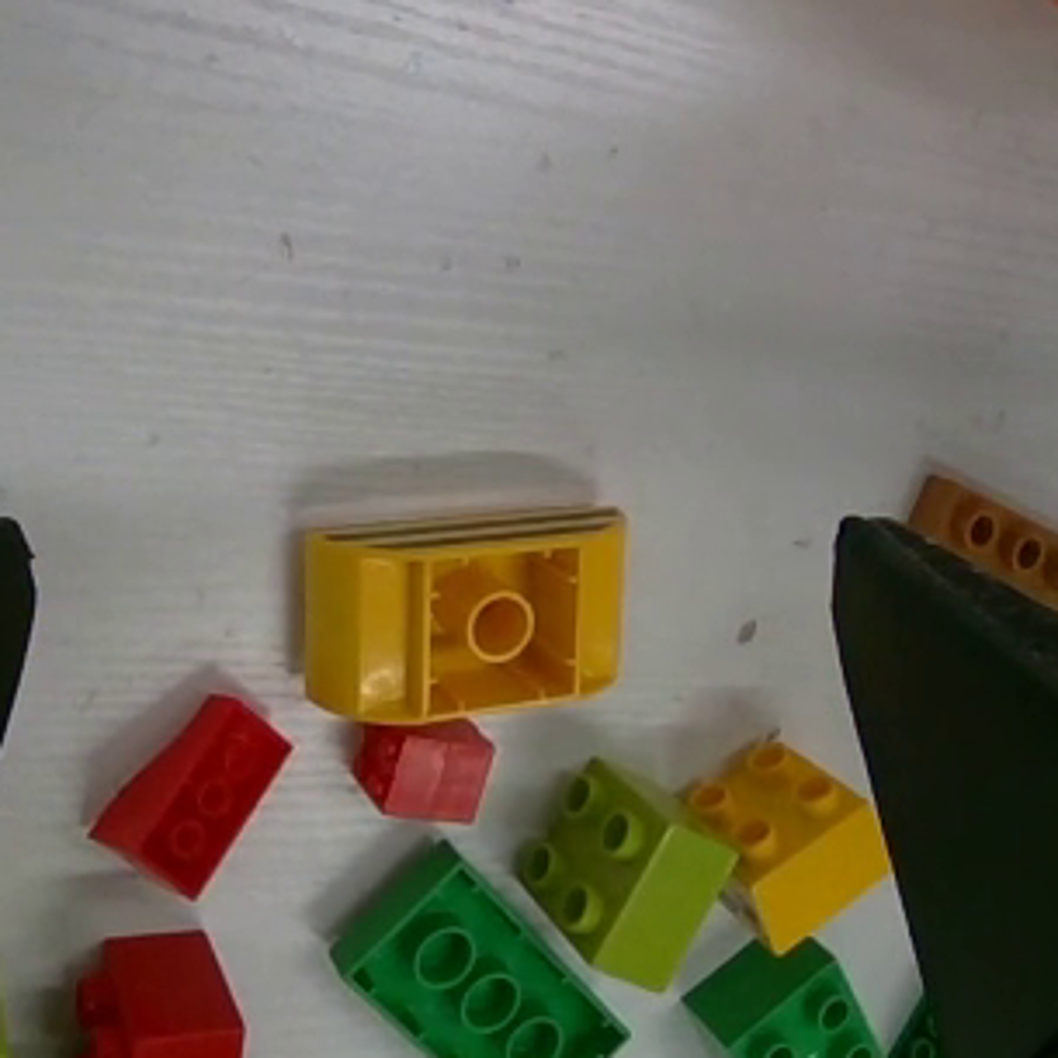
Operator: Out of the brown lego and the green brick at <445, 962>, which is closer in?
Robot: The green brick
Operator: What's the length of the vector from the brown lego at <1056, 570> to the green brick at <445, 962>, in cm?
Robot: 16.2 centimetres
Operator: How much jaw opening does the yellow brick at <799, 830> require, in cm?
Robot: 2.9 centimetres
